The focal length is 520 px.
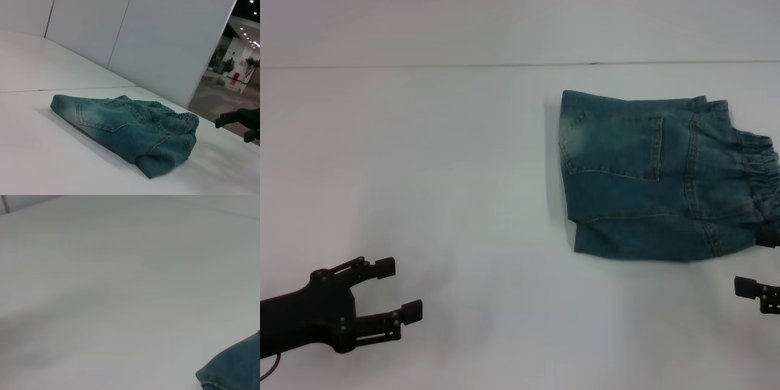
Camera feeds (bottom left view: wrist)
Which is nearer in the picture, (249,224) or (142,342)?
(142,342)

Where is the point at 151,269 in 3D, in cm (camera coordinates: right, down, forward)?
(2.6, -2.8, 60.7)

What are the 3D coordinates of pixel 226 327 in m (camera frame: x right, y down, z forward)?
(0.087, 0.031, 0.465)

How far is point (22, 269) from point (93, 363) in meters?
0.268

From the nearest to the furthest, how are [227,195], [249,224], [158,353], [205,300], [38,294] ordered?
1. [158,353]
2. [205,300]
3. [38,294]
4. [249,224]
5. [227,195]

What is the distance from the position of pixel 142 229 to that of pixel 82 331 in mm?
266

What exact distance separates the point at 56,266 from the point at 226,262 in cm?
21.9

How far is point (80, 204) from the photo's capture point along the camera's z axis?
89.9 centimetres

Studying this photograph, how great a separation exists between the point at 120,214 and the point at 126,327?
34.9cm

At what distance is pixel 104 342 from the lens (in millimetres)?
480

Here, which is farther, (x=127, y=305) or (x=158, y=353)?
(x=127, y=305)

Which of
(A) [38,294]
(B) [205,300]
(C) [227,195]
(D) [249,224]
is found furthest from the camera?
(C) [227,195]

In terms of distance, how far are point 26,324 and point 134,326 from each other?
0.121 m

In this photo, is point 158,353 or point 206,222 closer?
point 158,353

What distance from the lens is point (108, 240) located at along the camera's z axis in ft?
2.366

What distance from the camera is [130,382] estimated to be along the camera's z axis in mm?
420

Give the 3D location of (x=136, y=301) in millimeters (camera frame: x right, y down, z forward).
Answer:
(7, 9, 541)

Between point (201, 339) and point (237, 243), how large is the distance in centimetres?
21.1

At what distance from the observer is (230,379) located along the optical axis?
34.0cm

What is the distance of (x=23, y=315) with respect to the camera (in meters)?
0.561

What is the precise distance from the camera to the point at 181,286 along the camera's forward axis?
55.4 centimetres

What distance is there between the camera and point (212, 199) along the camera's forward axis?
0.793 meters

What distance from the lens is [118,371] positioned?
436 millimetres
